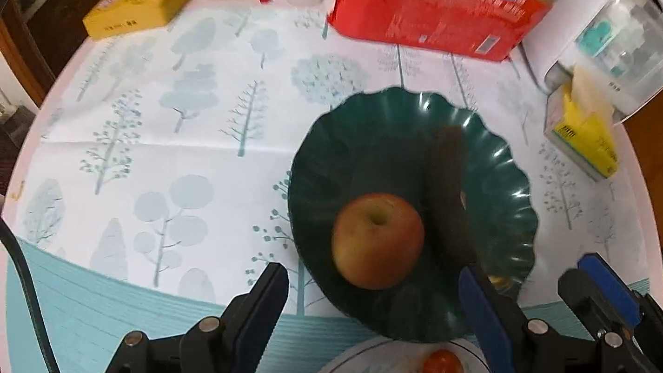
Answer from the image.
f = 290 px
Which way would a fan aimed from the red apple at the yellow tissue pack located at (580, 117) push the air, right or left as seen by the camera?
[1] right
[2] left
1
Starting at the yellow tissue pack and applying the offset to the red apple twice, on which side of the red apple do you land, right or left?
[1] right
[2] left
2
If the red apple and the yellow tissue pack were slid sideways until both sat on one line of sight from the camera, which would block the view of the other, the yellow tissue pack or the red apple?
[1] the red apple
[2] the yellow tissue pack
1
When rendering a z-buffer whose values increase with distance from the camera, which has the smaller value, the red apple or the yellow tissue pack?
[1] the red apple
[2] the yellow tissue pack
1
